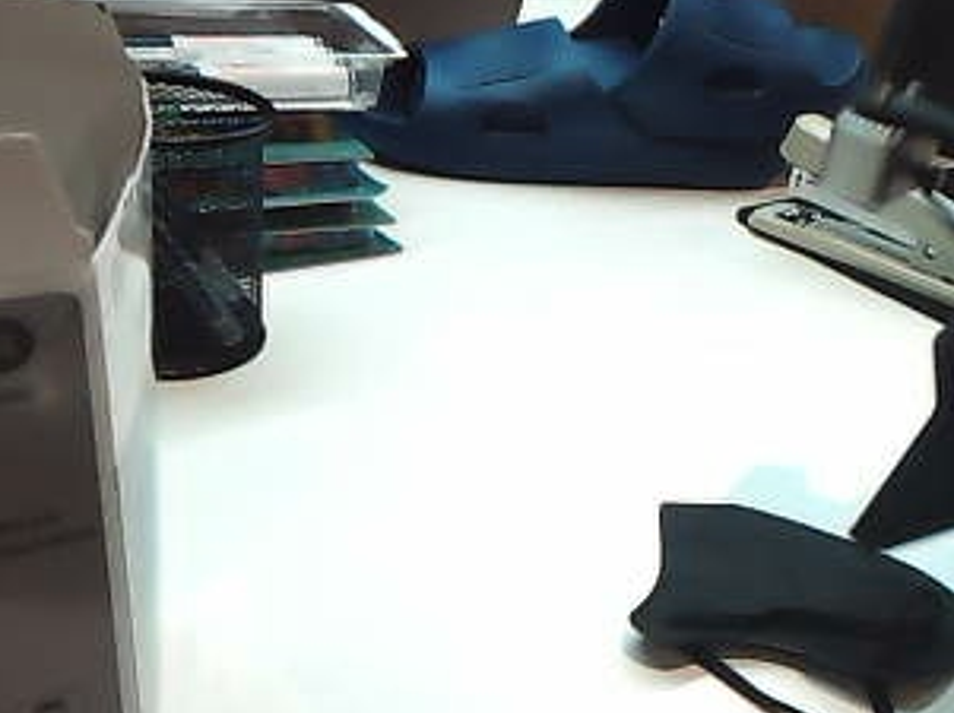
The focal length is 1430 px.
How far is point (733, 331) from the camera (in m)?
0.692
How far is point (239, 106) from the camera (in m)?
0.583
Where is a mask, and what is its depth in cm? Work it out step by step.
Location: (806, 600)
Opposite edges: (661, 546), (925, 691)
Apparent size = √((925 - 661)² + (691 - 546)²) = 301 px
Real size ≈ 10.5 cm
Distance from the camera = focal length × real size / apparent size = 1430 × 10.5 / 301 = 49.9 cm
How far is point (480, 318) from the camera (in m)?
0.662
